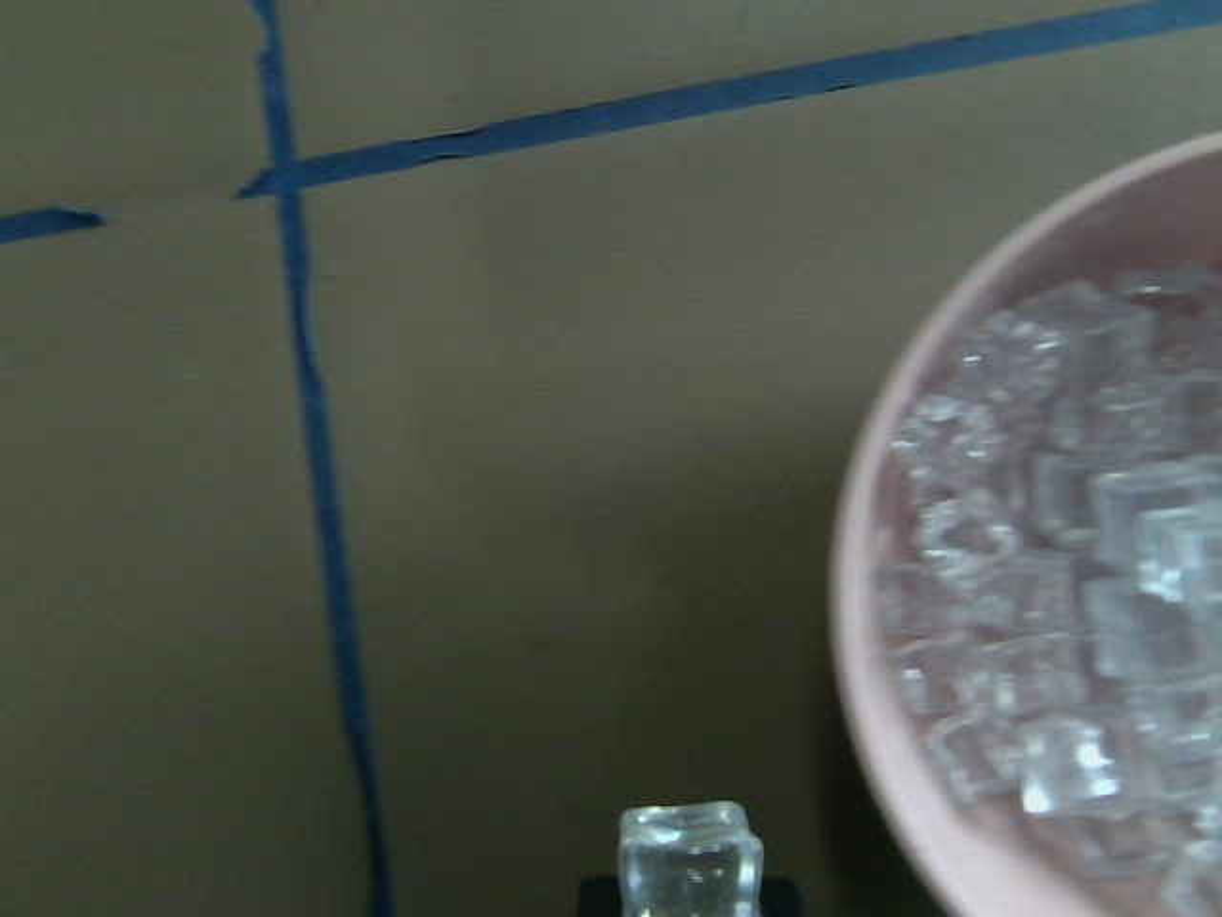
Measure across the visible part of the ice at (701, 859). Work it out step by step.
Real span ~ 2.1 cm
Edge pixels: (619, 859), (760, 859)
Span in the image = 760 - 619 = 141 px
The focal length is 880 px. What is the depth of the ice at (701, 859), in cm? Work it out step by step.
Depth = focal length * real span / span in the image = 880 * 2.1 / 141 = 13.1 cm
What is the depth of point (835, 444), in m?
0.28
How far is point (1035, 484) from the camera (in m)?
0.23
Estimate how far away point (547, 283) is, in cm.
29.9
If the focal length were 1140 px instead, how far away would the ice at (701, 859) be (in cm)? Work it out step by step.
Depth = focal length * real span / span in the image = 1140 * 2.1 / 141 = 17.0 cm
